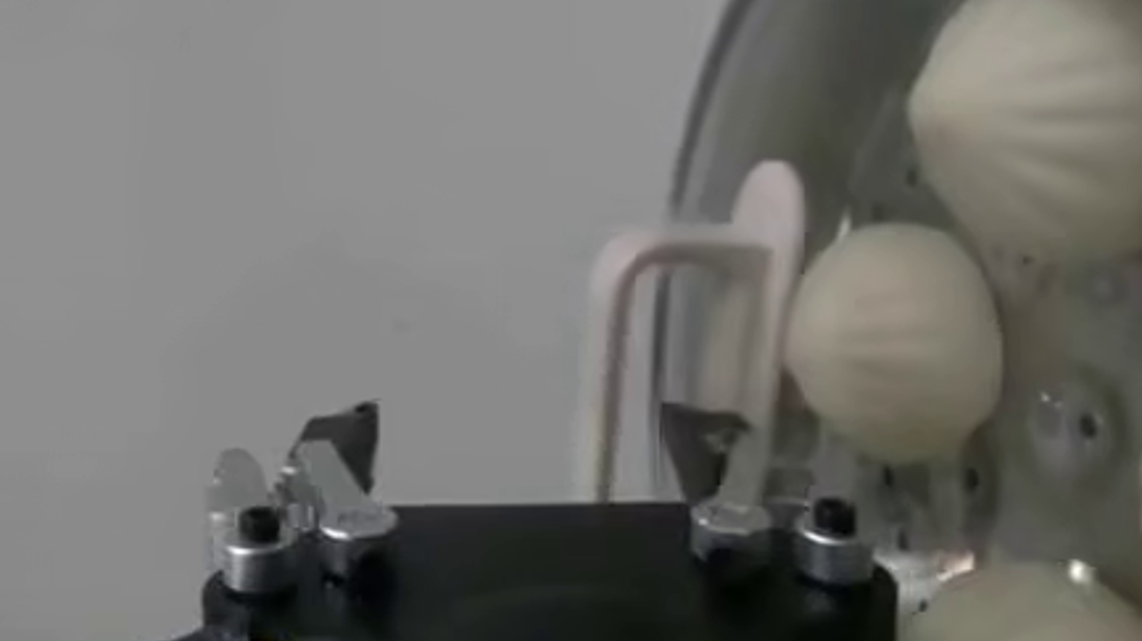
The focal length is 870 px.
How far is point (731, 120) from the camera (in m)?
0.322
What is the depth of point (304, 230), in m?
0.526
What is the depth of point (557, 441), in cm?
55.9
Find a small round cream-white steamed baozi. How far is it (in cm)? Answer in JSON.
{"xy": [892, 344], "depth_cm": 26.3}
